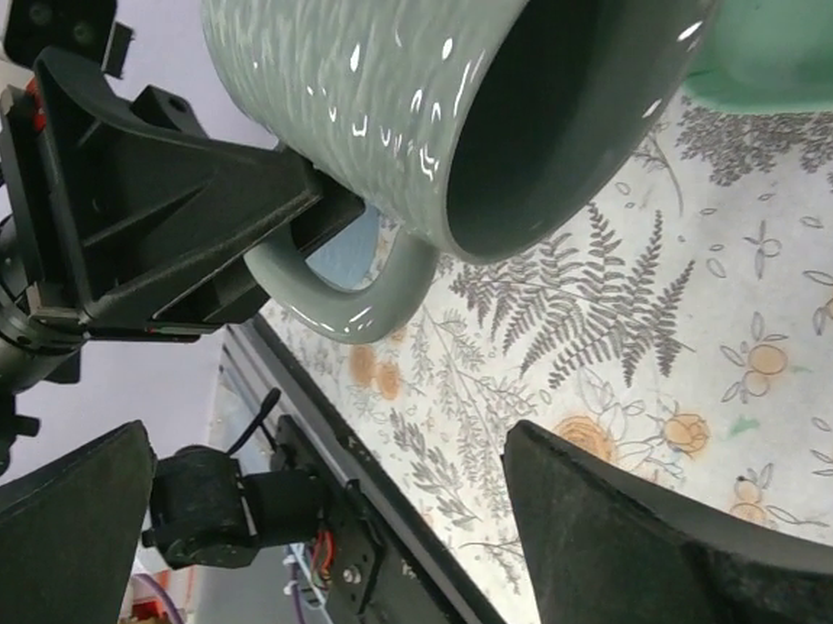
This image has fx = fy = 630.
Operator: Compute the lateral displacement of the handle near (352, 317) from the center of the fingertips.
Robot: right by 0.3 inches
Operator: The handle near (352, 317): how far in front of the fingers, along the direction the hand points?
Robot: 1.2 inches
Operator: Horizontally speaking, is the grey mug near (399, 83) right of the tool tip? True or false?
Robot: true
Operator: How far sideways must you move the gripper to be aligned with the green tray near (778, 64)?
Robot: right by 6.4 inches
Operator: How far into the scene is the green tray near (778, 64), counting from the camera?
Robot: 8.9 inches
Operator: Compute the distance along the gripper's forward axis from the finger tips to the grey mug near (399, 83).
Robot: 1.4 inches
